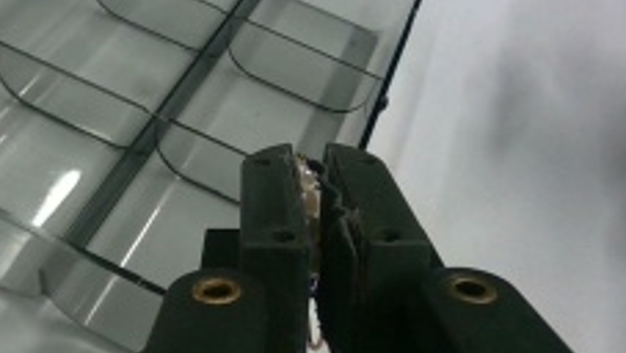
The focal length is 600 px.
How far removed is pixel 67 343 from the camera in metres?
0.157

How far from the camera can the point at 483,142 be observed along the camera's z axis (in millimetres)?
255

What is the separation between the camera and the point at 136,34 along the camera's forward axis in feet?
0.756

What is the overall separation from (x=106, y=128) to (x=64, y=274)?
2.79 inches

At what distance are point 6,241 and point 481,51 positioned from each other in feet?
0.757

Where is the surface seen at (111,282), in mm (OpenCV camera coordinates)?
(-45, 24, 129)

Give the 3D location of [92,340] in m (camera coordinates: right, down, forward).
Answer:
(-0.061, 0.045, 0.160)

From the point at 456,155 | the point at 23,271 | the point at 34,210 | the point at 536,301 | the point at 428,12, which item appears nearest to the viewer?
the point at 23,271

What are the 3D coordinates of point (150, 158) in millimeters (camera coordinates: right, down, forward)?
(-55, -6, 198)

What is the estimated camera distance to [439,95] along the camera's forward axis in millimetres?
264

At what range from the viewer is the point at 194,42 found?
0.230m

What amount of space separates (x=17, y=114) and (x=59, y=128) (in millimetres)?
15

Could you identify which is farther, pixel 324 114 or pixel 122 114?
pixel 324 114

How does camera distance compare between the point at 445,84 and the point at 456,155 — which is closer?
the point at 456,155

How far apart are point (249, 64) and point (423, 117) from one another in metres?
0.076

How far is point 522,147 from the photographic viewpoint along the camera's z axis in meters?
0.260

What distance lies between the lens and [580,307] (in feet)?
0.716

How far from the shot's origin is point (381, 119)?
0.245 m

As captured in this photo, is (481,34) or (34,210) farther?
(481,34)

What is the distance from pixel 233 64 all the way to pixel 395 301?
0.575 ft

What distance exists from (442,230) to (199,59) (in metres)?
0.105

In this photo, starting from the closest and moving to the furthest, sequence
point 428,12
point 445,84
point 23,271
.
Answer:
point 23,271
point 445,84
point 428,12

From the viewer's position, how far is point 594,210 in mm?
249
